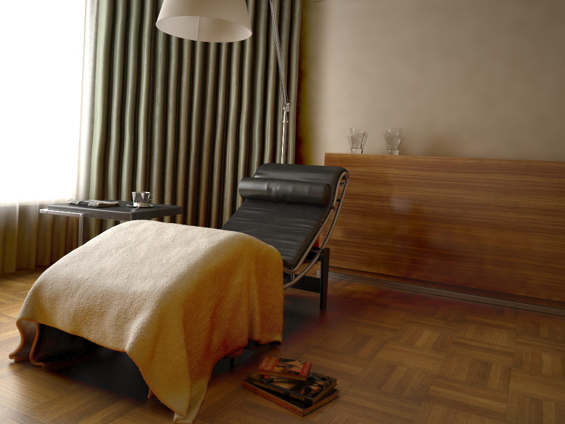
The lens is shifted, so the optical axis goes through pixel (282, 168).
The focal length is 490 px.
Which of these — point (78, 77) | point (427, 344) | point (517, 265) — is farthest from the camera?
point (78, 77)

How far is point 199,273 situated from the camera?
1686 mm

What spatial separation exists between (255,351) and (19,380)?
88cm

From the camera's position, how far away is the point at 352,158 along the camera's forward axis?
3433 mm

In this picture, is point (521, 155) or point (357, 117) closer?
point (521, 155)

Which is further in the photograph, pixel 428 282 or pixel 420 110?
pixel 420 110

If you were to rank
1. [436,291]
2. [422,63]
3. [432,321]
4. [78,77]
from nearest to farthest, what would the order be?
[432,321] < [436,291] < [78,77] < [422,63]

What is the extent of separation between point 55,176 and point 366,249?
2177mm

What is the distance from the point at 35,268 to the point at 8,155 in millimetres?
840

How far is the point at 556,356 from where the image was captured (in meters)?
2.18

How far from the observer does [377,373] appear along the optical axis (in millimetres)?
1903

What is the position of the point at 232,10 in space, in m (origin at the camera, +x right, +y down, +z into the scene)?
(-0.22, -0.70, 2.16)

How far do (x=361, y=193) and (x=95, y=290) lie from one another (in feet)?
6.97

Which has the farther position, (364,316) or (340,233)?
(340,233)

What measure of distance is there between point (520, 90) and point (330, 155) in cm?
137

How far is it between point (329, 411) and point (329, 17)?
10.4 ft

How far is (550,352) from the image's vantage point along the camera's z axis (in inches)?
88.0

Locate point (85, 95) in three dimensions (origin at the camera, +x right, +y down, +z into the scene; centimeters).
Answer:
(-139, -51, 344)

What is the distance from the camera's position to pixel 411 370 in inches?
76.9

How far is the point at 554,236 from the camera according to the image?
9.37ft

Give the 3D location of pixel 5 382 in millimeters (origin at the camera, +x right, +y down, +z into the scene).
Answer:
(-947, 733, 1665)

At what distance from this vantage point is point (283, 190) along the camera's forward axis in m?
2.82

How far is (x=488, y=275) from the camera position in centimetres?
302
